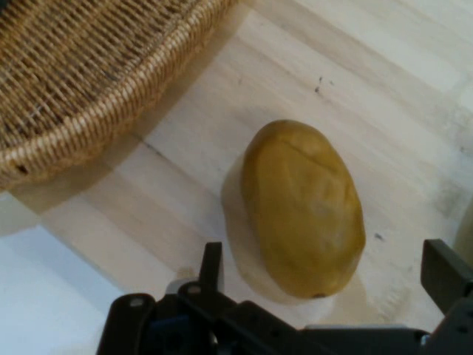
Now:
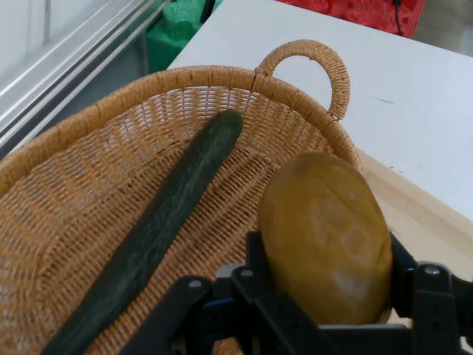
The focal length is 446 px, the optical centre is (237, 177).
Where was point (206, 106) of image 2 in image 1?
out of view
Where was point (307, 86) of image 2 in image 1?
out of view
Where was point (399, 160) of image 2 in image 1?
out of view
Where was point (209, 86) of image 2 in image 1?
out of view
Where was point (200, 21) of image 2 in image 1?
out of view
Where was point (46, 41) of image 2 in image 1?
out of view
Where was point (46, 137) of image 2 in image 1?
out of view
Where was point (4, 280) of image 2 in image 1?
out of view
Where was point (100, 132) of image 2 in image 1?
out of view
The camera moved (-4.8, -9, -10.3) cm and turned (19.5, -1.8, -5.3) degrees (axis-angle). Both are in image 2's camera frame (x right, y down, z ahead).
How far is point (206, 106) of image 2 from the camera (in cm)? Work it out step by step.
Same point in image 1: out of view, so can't triangulate
Depth by eye ≈ 49.3 cm
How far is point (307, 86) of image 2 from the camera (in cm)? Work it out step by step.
Same point in image 1: out of view, so can't triangulate
Depth by eye ≈ 60.7 cm
